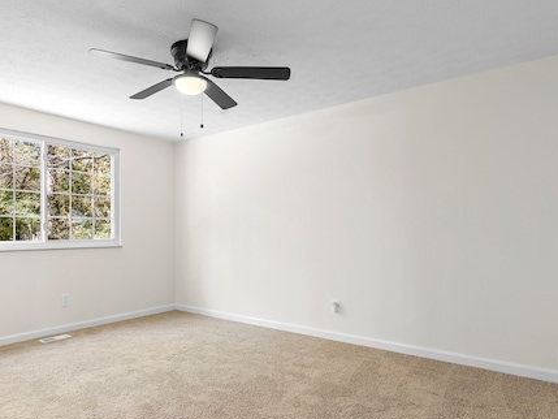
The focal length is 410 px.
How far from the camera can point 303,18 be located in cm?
255

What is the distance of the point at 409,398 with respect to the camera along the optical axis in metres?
2.78

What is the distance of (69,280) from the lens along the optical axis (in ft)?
13.9

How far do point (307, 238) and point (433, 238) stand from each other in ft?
4.09

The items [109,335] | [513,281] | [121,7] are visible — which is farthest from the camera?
[109,335]

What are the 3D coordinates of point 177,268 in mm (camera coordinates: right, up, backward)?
(-1415, -824, -5517)

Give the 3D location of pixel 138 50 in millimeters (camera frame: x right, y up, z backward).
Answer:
(-988, 1110, -2836)

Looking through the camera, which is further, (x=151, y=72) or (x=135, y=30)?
(x=151, y=72)

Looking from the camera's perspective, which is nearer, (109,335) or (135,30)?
(135,30)

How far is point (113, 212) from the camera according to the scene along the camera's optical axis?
487 centimetres

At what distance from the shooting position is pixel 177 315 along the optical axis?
509cm

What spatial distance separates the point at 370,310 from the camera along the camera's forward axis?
3989 mm

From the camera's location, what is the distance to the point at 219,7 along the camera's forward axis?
2.36m

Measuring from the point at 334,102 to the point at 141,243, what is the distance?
9.50 ft

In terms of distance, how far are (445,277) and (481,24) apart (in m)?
1.93

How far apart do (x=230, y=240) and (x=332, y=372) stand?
2.26 m

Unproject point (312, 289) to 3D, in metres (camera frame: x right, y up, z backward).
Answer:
(0.34, -0.85, -4.35)

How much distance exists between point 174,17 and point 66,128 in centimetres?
256

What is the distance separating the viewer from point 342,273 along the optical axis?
164 inches

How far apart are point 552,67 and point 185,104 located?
2.93 meters

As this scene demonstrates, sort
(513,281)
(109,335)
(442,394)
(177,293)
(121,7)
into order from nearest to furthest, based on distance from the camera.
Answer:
(121,7) < (442,394) < (513,281) < (109,335) < (177,293)

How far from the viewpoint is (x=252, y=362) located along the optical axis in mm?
3390
